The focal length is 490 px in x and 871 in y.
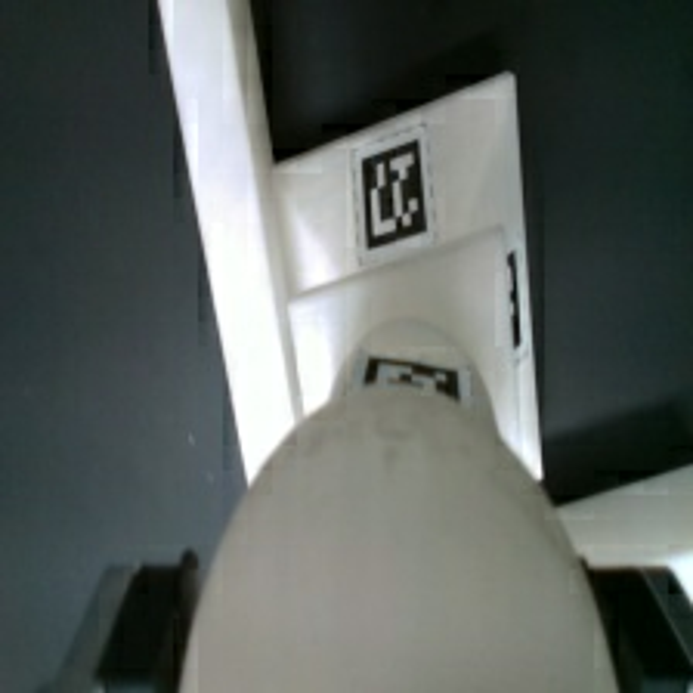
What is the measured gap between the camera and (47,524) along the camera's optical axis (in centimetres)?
21.8

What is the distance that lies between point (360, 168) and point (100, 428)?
0.419ft

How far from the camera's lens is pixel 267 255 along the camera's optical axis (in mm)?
162

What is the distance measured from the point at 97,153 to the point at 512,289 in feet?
0.516

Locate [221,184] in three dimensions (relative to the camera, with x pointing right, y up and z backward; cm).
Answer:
(-4.1, 2.8, -15.6)

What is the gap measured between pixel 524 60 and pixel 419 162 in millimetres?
42

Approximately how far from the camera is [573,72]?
0.562ft

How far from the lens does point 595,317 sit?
18.7 centimetres

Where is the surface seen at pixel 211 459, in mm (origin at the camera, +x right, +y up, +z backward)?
(-59, -28, -208)

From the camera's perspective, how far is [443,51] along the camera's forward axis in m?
0.172

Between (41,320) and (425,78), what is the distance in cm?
16.2

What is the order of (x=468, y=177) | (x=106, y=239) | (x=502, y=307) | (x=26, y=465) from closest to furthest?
(x=502, y=307) < (x=468, y=177) < (x=106, y=239) < (x=26, y=465)

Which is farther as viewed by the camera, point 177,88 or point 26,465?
point 26,465

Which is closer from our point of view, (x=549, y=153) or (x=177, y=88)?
(x=177, y=88)

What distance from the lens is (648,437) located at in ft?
0.638

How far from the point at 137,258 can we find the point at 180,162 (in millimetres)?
29

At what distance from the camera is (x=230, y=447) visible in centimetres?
20.6

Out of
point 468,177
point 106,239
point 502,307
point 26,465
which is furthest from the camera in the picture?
point 26,465

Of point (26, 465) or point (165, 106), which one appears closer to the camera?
point (165, 106)

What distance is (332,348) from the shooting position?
146 mm

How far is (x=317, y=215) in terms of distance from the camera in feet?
0.577

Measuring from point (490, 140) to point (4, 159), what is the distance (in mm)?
182

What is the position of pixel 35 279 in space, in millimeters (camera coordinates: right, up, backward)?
(-127, 14, -197)
